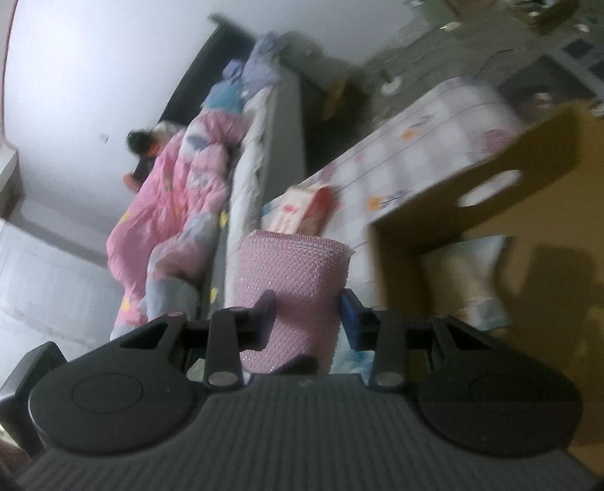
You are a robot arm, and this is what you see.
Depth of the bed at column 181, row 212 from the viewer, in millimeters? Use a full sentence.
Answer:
In camera coordinates, the bed at column 181, row 212 has a depth of 1140 mm.
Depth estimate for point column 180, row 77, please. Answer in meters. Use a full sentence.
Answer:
Point column 180, row 77 appears at a camera distance of 1.616 m.
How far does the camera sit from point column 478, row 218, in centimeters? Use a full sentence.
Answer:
Looking through the camera, point column 478, row 218 is about 29.8 cm away.
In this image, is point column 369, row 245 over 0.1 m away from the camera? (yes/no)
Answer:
Yes.
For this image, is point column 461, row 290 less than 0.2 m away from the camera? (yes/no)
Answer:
No.
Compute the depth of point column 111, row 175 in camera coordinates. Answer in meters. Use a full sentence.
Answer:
Point column 111, row 175 sits 2.313 m from the camera.
